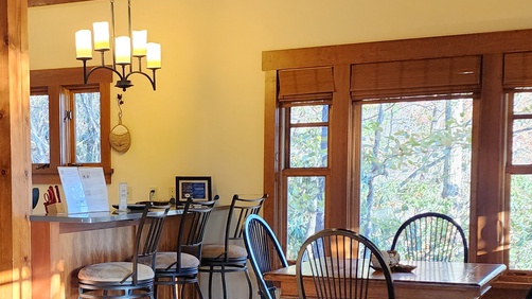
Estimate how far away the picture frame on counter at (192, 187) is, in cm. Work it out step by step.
Edges: (174, 189), (212, 189)
Actual span ≈ 29.1 cm
Span in pixels = 212 - 174 = 38 px
Focal length ≈ 760 px
Distance from the camera = focal length × actual span / span in pixels = 760 × 29.1 / 38 = 582.0 cm
